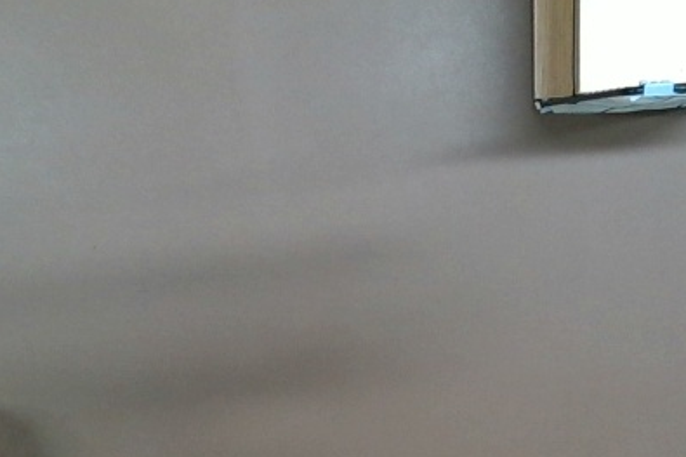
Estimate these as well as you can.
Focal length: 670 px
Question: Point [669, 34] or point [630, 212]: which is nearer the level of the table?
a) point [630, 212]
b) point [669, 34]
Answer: a

